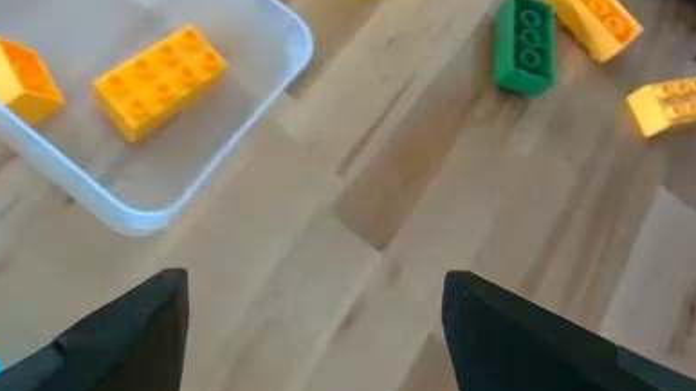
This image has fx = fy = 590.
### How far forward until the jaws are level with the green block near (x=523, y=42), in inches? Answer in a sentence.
Along where the gripper points, the separation between its tips and the green block near (x=523, y=42) is 11.6 inches.

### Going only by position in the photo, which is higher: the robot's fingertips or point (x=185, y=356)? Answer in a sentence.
The robot's fingertips are higher in the photo.

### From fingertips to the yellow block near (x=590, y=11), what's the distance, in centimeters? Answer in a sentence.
Measured at the fingertips, my distance to the yellow block near (x=590, y=11) is 39.7 centimeters.

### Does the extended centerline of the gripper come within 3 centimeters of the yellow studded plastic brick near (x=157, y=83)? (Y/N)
N.

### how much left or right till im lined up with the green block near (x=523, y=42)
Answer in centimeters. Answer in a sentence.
The sideways correction needed to align the end effector with the green block near (x=523, y=42) is 15.3 centimeters to the right.

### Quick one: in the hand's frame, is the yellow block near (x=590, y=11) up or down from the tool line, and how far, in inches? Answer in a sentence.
The gripper's vertical error to the yellow block near (x=590, y=11), expressed in its own frame, is 1.6 inches up.

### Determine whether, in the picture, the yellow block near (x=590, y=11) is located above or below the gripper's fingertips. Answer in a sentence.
The yellow block near (x=590, y=11) appears above the gripper's fingertips in the picture.

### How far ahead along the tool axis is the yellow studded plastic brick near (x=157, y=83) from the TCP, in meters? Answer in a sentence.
Counting only the direction the gripper points, the yellow studded plastic brick near (x=157, y=83) is ahead of the jaw tips by 0.200 meters.

